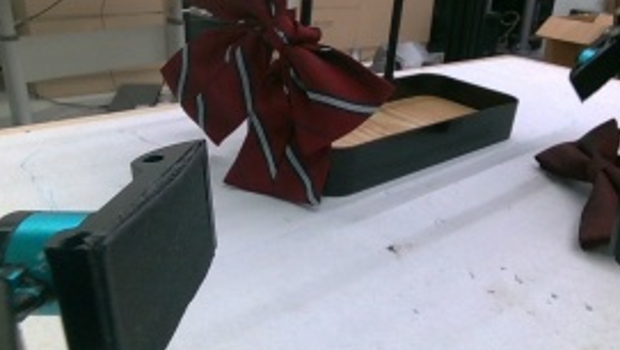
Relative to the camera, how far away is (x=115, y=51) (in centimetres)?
189.5

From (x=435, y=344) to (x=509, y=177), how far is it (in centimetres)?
16.6

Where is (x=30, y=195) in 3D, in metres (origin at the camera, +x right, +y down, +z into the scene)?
(-0.146, 0.010, 0.279)

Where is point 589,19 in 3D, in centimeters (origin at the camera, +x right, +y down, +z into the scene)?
(133.2, -74.2, 219.6)

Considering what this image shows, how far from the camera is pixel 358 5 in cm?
317.2

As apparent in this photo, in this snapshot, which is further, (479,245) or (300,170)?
(300,170)

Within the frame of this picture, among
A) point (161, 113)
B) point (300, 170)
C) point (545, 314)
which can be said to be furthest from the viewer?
point (161, 113)

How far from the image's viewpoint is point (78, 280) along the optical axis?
0.068 m

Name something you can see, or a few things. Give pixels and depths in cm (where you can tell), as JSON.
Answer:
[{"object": "striped tie", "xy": [268, 99]}, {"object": "plain tie", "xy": [591, 172]}, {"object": "tray", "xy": [451, 131], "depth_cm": 32.5}]

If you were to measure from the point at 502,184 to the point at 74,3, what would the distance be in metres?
2.401

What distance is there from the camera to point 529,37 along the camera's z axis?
142.23 inches

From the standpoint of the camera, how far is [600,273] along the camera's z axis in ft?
0.728

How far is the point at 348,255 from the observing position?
9.20 inches

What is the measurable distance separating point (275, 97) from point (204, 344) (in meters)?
0.144

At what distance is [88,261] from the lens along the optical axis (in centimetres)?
6.7

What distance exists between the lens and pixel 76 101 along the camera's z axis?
241.8 cm

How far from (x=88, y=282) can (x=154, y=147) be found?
28.6cm

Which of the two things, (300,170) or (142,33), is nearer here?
(300,170)
